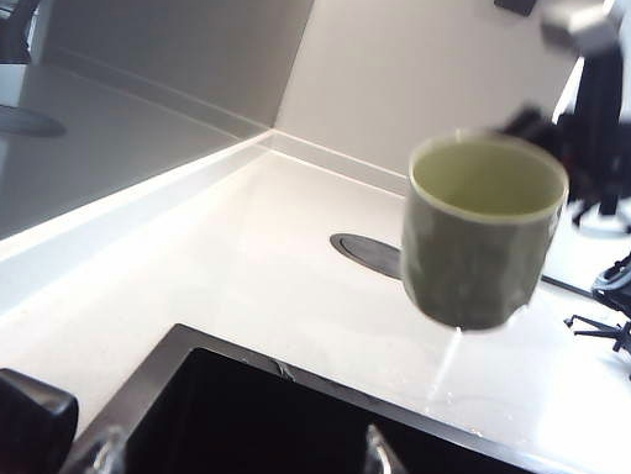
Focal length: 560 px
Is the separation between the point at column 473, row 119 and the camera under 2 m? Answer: yes
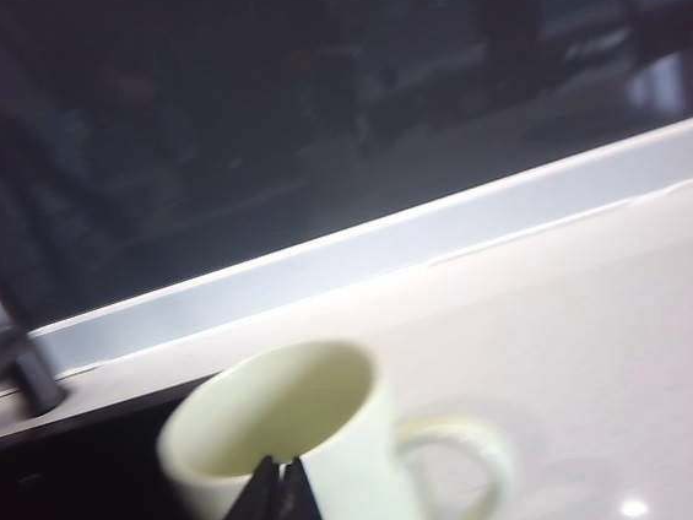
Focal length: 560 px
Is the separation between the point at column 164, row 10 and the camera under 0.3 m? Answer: no
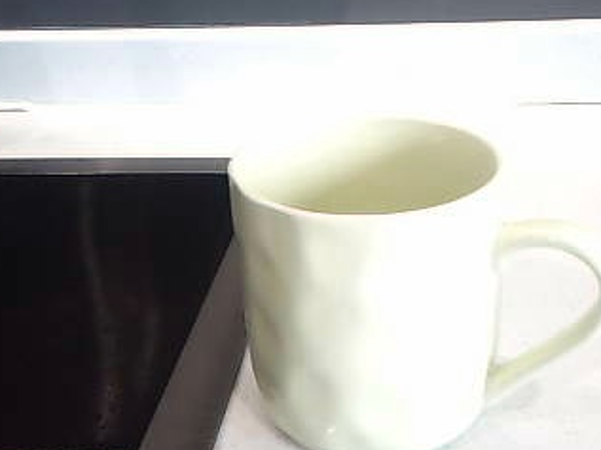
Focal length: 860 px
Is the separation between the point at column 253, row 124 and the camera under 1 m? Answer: yes
